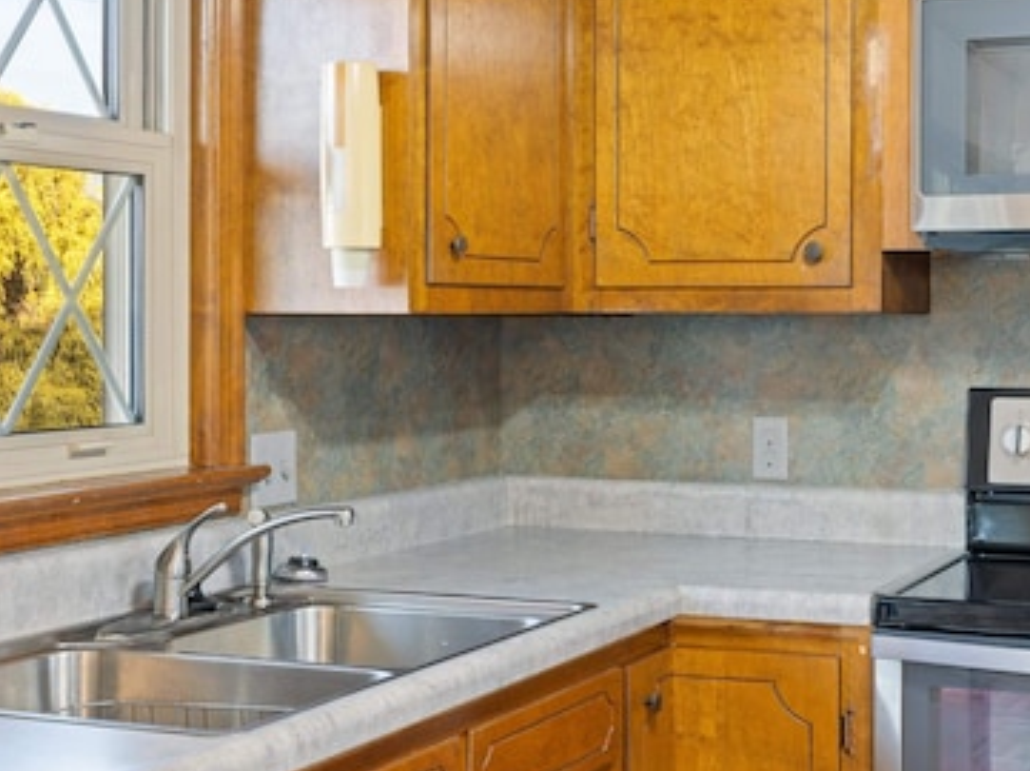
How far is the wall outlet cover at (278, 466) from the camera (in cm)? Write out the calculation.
Opposite edges: (272, 431), (275, 506)
Physical size ≈ 11.5 cm
Apparent size = √((275 - 272)² + (506 - 431)²) = 75 px
Focal length ≈ 1730 px
Distance = focal length · physical size / apparent size = 1730 · 11.5 / 75 = 265.3 cm
